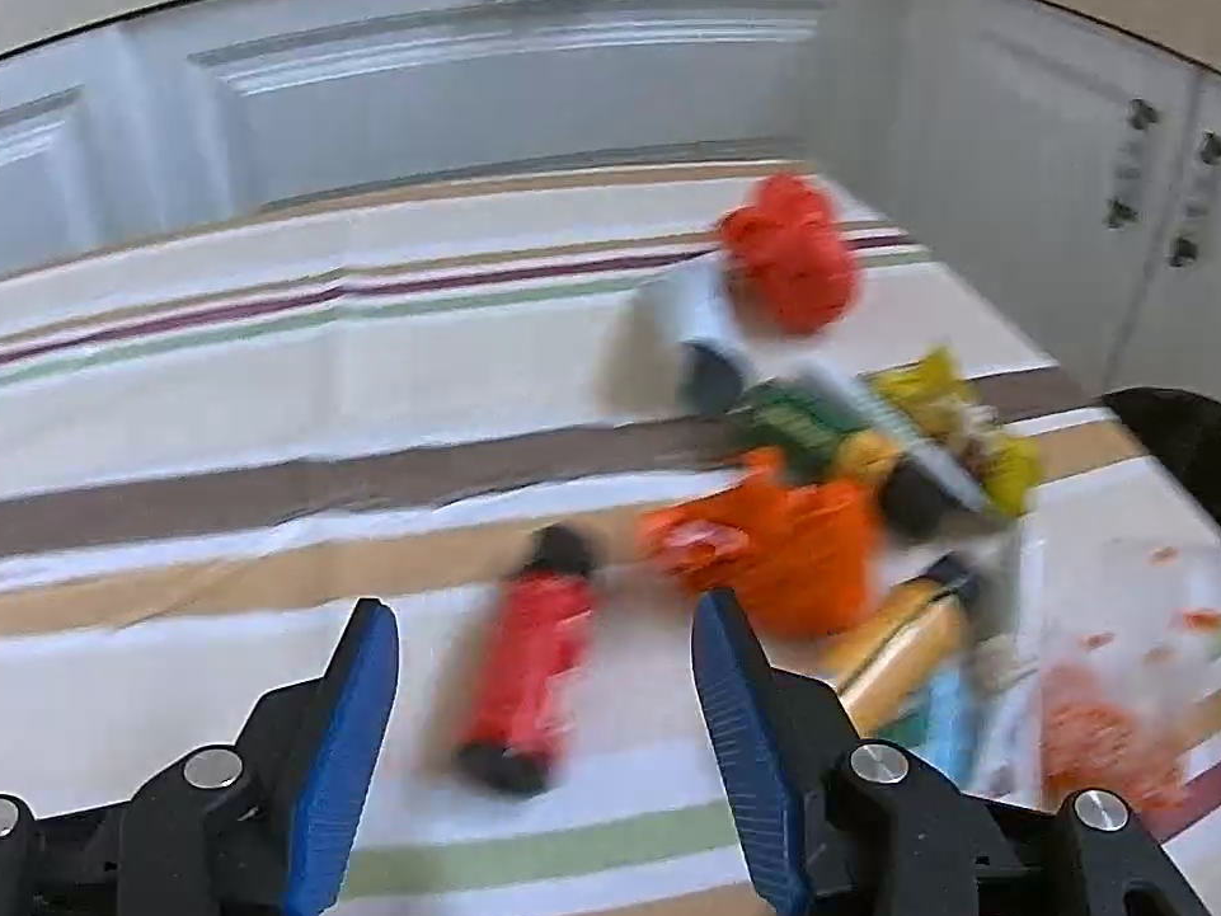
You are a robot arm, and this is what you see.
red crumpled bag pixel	787,249
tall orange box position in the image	Tall orange box not visible
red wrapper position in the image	525,670
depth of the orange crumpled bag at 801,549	18.3 centimetres
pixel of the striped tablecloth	23,487
